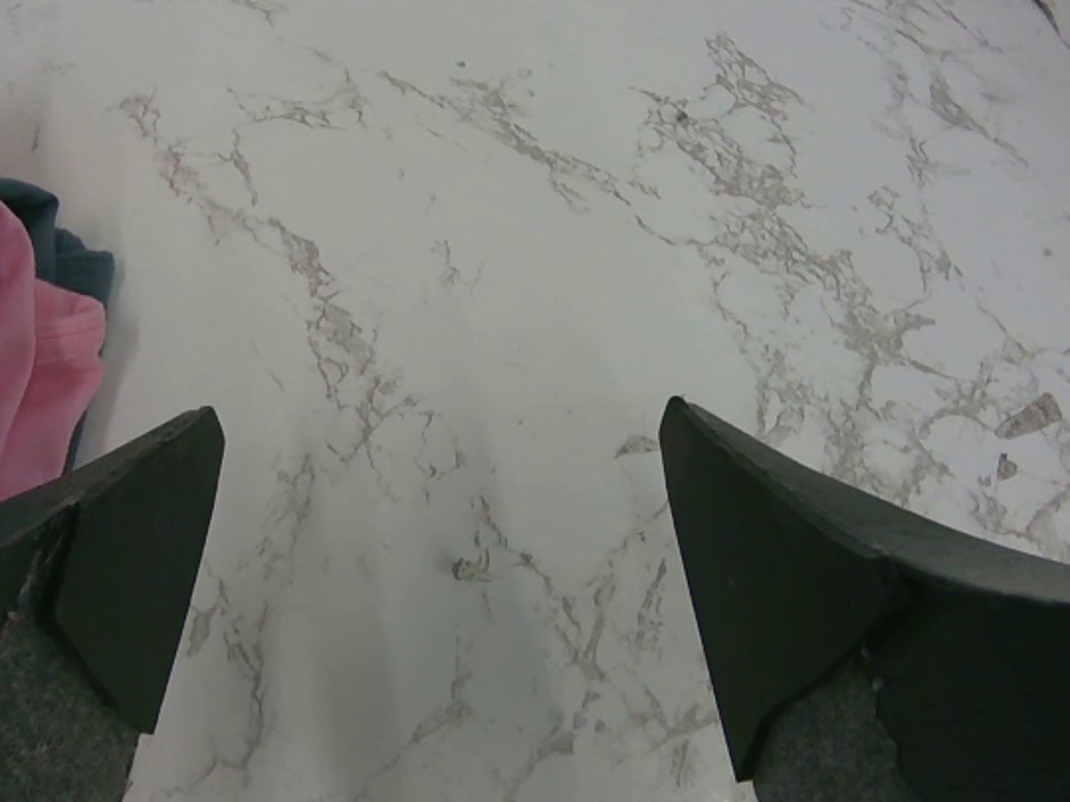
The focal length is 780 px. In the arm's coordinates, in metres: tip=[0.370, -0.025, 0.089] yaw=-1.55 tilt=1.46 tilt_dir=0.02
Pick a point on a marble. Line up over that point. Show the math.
Marble: pixel (468, 157)
Spot straight below the gripper: (439, 549)
Error right in the image ≈ 0.010 m
Error up in the image ≈ 0.143 m
Image right, in the arm's axes = (cos(yaw), sin(yaw)) = (cos(-1.55), sin(-1.55)) = (0.021, -1.000)
Image up, in the arm's axes = (-sin(yaw), cos(yaw)) = (1.000, 0.021)
Move = error right · image right + error up · image up = 0.010 · (0.021, -1.000) + 0.143 · (1.000, 0.021) = (0.143, -0.007) m
Goal = tip + move = (0.370, -0.025) + (0.143, -0.007) = (0.513, -0.032) m
Length of the move = √(0.143² + (-0.007)²) = 0.143 m
Lined up before the move (within 0.02 m)? 0.143 ≥ 0.02, so no
